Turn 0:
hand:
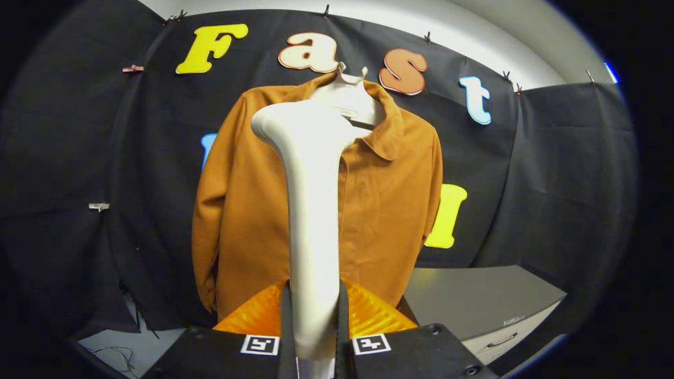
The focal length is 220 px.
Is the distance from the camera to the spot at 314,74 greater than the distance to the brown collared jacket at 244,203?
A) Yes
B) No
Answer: A) Yes
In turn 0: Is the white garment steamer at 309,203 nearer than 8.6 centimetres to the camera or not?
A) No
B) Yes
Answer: A) No
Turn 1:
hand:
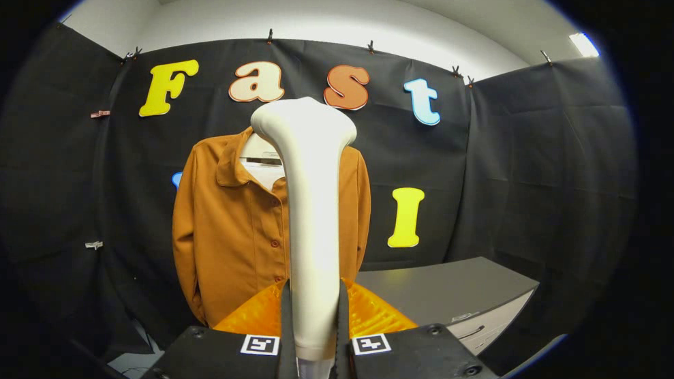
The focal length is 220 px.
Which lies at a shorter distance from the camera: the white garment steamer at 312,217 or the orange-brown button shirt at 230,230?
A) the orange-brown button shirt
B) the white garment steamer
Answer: B) the white garment steamer
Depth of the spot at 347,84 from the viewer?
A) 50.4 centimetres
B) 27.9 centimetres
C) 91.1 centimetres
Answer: C) 91.1 centimetres
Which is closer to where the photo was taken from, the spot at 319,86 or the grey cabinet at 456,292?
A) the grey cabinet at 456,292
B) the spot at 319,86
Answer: A) the grey cabinet at 456,292
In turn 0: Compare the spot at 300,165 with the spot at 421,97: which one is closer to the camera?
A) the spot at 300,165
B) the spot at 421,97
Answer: A) the spot at 300,165
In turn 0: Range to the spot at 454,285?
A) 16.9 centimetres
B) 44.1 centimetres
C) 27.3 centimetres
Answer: B) 44.1 centimetres
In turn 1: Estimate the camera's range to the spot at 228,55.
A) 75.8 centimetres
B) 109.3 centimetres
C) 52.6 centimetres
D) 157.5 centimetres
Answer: A) 75.8 centimetres
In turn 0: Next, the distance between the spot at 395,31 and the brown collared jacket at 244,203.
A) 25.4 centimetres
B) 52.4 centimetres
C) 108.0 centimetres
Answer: C) 108.0 centimetres
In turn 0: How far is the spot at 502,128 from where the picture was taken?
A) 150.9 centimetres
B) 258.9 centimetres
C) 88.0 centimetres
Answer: C) 88.0 centimetres
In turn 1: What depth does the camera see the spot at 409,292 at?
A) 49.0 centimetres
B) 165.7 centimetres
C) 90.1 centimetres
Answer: A) 49.0 centimetres
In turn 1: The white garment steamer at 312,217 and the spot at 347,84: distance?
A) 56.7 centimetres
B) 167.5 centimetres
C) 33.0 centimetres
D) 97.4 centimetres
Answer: D) 97.4 centimetres
